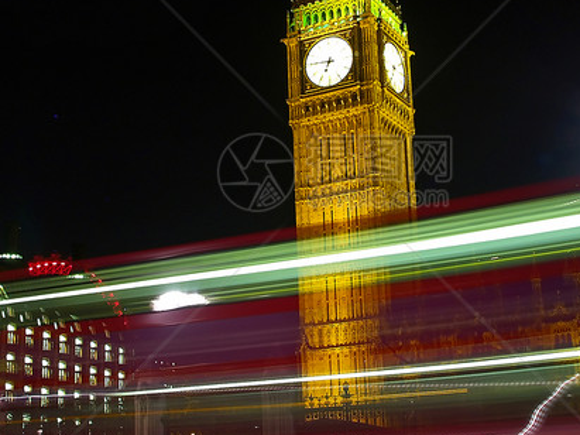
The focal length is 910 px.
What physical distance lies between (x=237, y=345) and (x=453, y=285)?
403 centimetres

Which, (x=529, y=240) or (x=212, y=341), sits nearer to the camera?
(x=529, y=240)

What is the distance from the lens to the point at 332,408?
20708 mm

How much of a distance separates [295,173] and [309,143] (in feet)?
9.08

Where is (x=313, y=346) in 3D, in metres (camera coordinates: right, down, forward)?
(1.61, 8.41, 60.13)

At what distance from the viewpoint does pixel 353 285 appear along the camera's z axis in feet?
80.9

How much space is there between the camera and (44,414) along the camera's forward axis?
17834mm

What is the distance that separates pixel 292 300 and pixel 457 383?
141 inches

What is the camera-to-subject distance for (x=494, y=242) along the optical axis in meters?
12.8

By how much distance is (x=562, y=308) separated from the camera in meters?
16.1

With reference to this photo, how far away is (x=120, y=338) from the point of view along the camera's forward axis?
20.5 meters

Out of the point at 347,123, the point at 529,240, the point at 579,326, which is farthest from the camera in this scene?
the point at 347,123

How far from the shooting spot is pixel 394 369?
15477 millimetres

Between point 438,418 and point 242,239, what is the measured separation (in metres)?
5.14

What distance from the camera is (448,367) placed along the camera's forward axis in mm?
15548

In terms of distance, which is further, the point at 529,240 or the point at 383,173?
the point at 383,173

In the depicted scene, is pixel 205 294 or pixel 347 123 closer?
pixel 205 294

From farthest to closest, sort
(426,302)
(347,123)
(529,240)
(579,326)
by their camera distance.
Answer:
(347,123) > (579,326) > (426,302) > (529,240)

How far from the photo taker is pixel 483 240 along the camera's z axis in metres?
12.9

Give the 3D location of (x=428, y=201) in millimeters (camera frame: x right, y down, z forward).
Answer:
(10997, -1294, 71994)

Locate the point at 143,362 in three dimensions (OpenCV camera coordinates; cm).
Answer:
(-263, 260, 1677)

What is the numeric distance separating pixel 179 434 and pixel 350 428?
365 centimetres

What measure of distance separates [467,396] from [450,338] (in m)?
1.17
